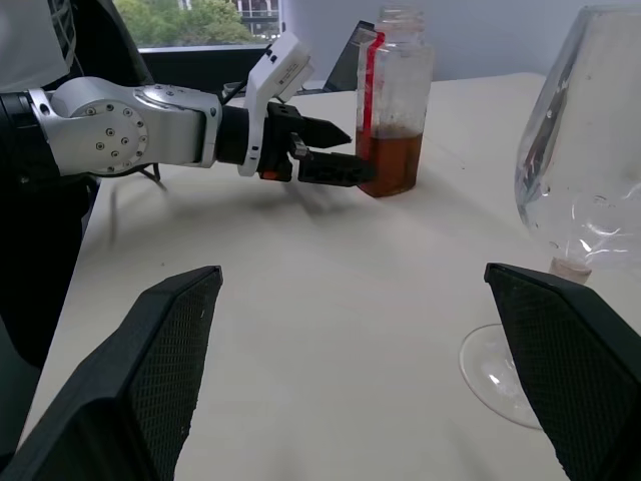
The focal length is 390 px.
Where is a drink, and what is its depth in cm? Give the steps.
Location: (390, 159)
Endpoints: (356, 98), (426, 104)
Size in pixels = √((426 − 356)² + (104 − 98)²) = 70 px
Physical size ≈ 6.5 cm
Depth = focal length × physical size ÷ size in pixels = 390 × 6.5 ÷ 70 = 36.2 cm
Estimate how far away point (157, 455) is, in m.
0.06
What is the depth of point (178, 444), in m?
0.07
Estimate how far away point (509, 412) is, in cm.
20.0
